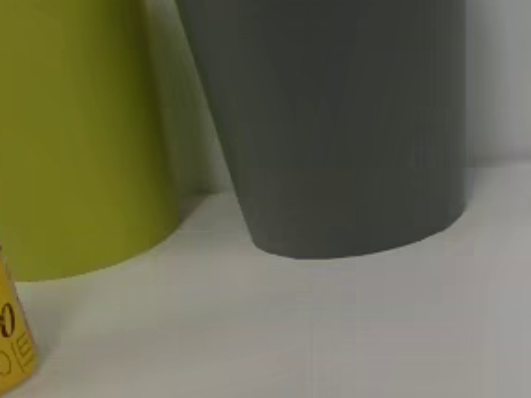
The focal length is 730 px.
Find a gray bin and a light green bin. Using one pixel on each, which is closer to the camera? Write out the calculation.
Gray bin: pixel (323, 30), depth ≈ 40.0 cm
Light green bin: pixel (47, 74), depth ≈ 47.4 cm
Compare the depths: 40.0 < 47.4
Answer: gray bin
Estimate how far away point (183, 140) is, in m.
0.644
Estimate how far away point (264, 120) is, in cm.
43.7
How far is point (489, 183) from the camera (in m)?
0.542
